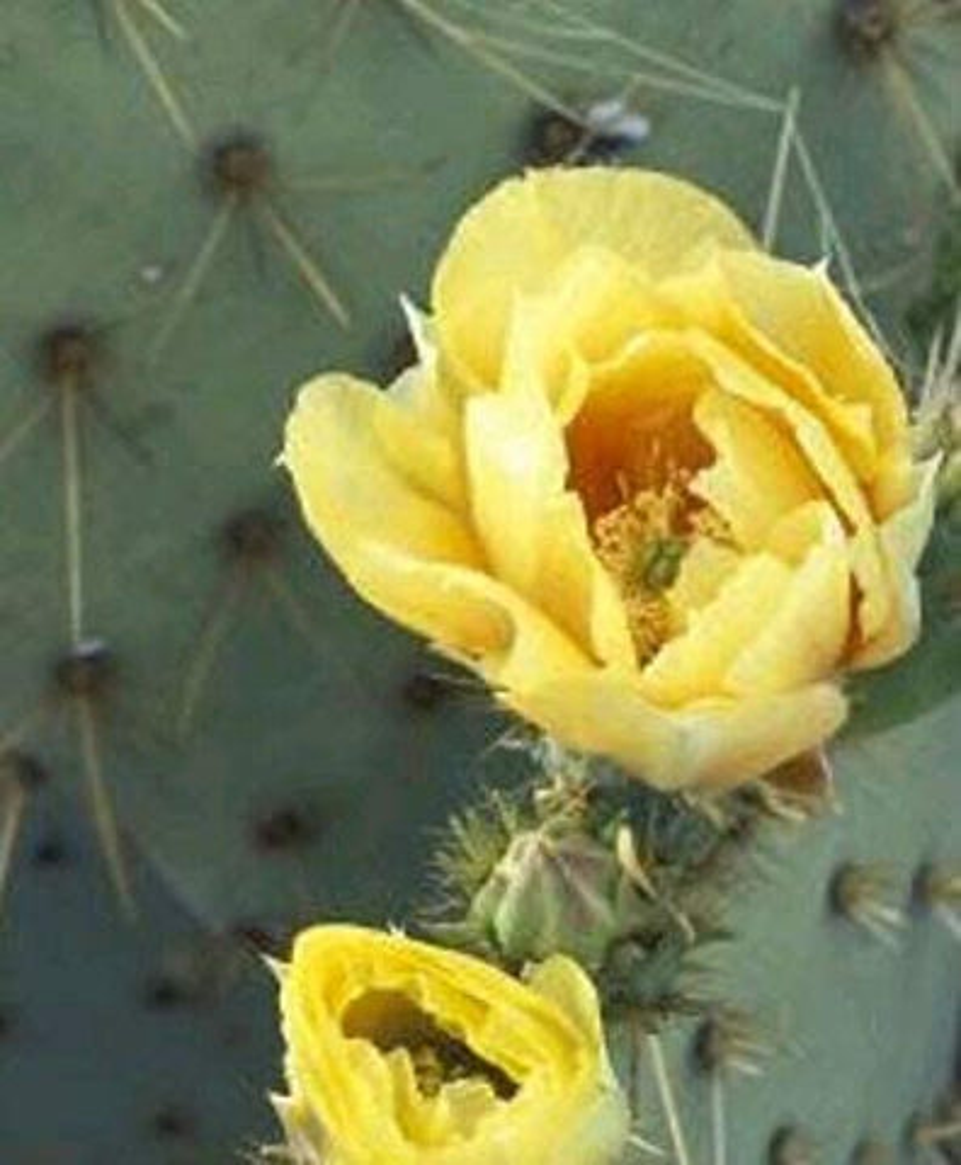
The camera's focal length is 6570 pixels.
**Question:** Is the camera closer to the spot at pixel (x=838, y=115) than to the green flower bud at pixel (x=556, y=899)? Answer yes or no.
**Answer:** No

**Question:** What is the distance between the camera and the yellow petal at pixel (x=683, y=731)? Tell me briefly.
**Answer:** Looks like 75.7 cm.

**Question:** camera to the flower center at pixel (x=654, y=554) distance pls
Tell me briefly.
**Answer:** 77.9 cm, roughly.

